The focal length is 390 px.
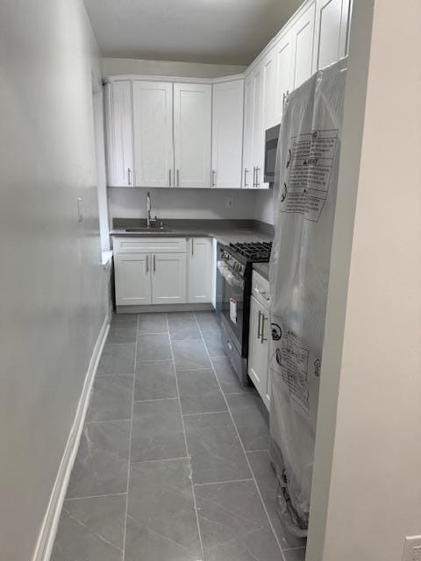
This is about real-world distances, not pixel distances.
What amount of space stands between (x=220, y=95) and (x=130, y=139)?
1.05 meters

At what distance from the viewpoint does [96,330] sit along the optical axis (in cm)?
312

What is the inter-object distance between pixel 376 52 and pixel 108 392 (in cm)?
243

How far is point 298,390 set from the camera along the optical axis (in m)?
1.49

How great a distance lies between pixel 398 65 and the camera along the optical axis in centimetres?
85

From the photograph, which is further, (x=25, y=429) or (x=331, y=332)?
(x=25, y=429)

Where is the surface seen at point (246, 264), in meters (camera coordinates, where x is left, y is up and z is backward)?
(-0.23, 0.10, -2.52)

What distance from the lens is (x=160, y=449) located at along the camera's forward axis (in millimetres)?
2082

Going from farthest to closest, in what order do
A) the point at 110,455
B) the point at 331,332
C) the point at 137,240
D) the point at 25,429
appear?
the point at 137,240
the point at 110,455
the point at 25,429
the point at 331,332

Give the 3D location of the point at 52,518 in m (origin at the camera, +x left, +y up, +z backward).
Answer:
(0.62, -0.94, -1.55)

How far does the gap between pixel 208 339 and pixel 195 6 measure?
2.71 meters

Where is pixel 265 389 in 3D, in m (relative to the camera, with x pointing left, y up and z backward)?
(-0.31, -0.62, -2.24)

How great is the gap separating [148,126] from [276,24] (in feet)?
5.03

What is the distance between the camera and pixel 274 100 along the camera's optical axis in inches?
124

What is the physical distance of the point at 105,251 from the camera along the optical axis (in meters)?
4.16

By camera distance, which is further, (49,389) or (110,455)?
(110,455)

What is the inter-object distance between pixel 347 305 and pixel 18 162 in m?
1.10

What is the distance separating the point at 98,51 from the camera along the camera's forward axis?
3.84 meters

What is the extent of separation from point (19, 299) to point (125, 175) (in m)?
3.20

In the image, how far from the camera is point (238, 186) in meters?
4.23

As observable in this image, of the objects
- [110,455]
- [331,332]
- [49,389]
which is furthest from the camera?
[110,455]

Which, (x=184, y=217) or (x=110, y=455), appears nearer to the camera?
(x=110, y=455)

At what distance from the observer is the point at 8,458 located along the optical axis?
43.6 inches
